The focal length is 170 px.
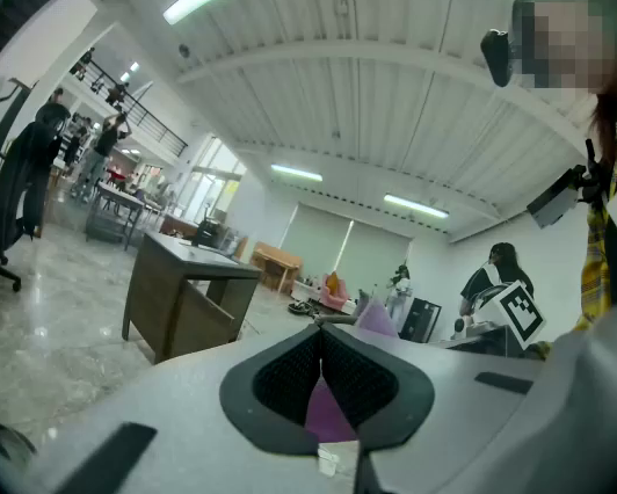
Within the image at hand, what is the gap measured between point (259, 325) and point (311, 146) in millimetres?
3037

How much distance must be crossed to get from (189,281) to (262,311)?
78.72 inches

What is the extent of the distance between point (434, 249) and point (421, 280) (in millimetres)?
873

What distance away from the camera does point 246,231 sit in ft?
17.46

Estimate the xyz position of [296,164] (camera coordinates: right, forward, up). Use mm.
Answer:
(-282, 3674, 1851)

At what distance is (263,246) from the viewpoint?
4767 mm

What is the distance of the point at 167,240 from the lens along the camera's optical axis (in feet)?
2.99

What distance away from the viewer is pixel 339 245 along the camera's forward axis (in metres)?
4.78

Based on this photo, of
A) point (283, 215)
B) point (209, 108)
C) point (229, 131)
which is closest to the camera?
point (209, 108)

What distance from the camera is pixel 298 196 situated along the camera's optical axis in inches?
202.19

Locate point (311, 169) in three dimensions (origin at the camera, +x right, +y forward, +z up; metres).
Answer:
(0.057, 3.664, 1.705)

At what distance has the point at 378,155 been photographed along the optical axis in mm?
2478

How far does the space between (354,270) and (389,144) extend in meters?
3.23

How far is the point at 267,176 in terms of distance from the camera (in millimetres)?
5055

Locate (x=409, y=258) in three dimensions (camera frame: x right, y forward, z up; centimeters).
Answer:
(263.0, 417.6, -31.0)

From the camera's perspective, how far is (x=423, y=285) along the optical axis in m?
3.95

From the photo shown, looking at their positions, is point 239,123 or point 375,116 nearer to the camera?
point 375,116

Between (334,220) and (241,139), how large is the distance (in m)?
3.18

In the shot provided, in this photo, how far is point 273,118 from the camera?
99.25 inches

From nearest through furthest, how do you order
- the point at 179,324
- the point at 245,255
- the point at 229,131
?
the point at 179,324
the point at 245,255
the point at 229,131

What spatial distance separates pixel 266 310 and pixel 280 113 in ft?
10.33

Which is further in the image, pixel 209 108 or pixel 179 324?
pixel 209 108

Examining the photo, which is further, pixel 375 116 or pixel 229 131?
pixel 229 131
